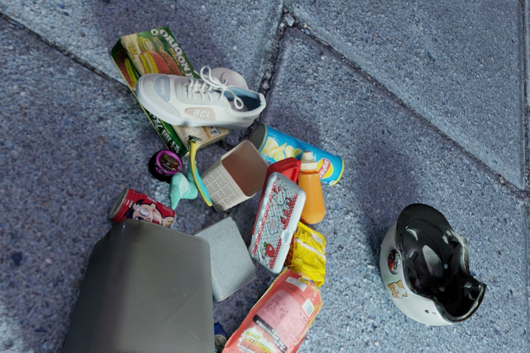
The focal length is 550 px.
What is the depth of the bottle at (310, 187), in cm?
113.5
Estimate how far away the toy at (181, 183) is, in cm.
98.7
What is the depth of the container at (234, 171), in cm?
102.5
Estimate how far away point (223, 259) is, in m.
0.984
